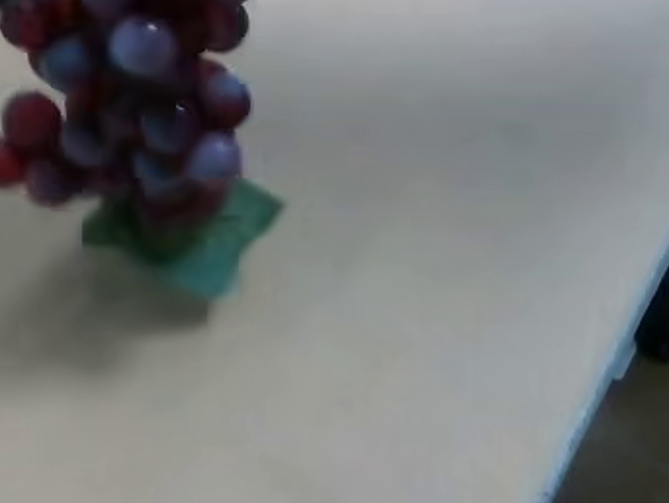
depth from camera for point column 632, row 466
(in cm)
approximately 126.5 cm
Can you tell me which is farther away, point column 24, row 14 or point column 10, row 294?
point column 10, row 294
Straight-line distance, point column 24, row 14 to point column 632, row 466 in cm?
approximately 103.1 cm
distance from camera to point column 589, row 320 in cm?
approximately 43.1 cm
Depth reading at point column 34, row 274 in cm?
approximately 43.3 cm
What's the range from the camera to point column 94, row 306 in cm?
approximately 42.6 cm
